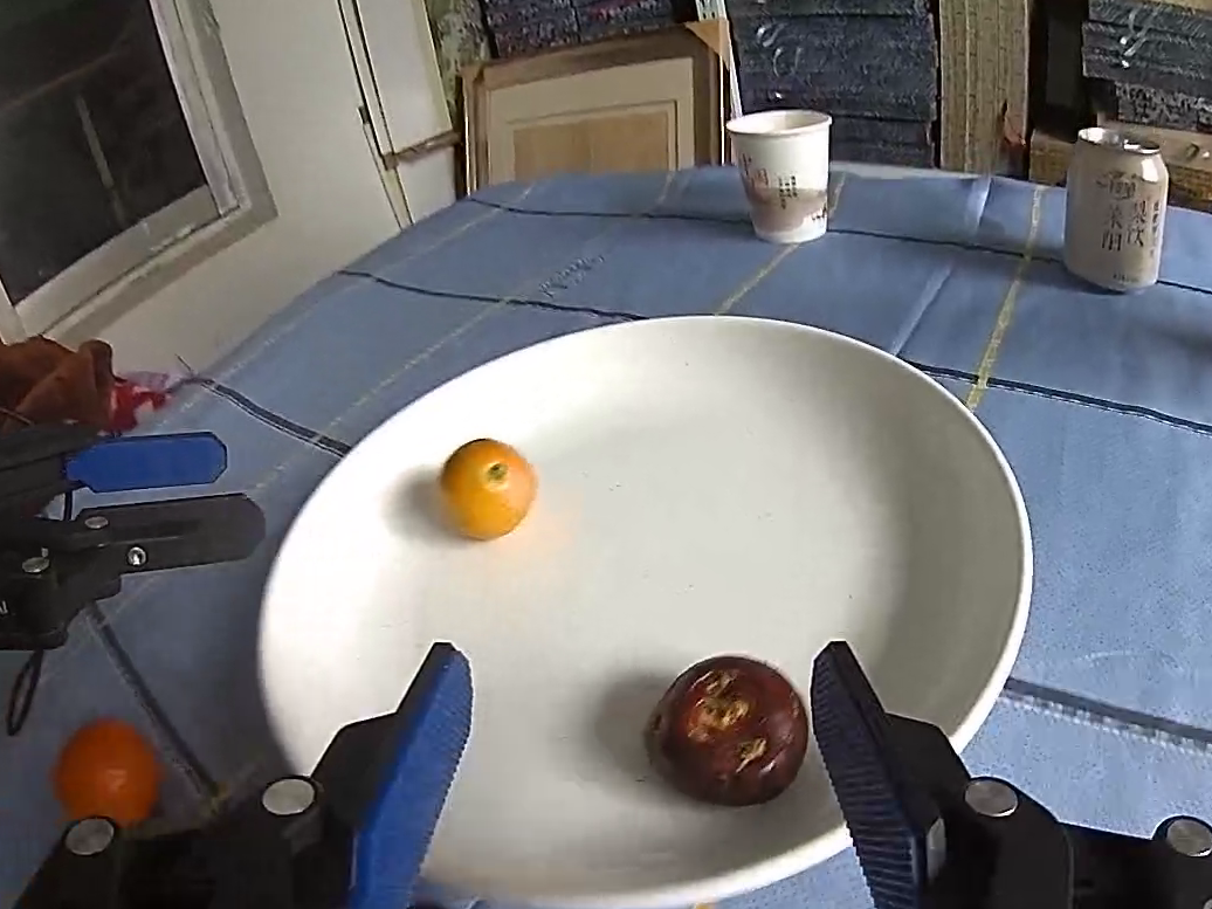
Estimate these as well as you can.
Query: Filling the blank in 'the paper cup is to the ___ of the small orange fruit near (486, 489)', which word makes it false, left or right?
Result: left
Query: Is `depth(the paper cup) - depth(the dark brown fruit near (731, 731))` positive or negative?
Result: positive
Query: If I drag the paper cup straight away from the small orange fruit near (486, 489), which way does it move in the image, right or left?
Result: right
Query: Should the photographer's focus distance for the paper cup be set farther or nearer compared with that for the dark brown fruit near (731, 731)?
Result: farther
